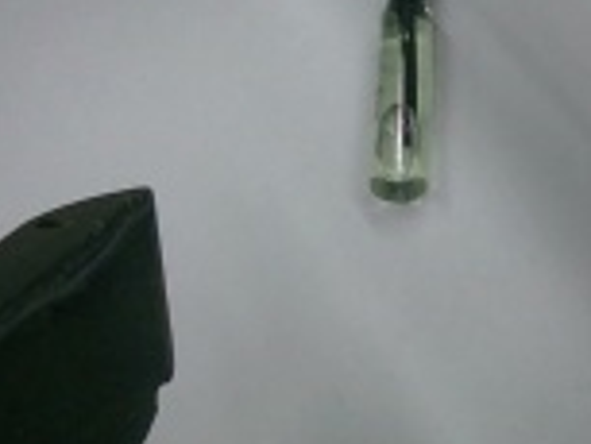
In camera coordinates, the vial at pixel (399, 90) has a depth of 6.2 in.
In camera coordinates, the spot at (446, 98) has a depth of 6.3 in.
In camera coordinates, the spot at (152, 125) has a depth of 6.7 in.
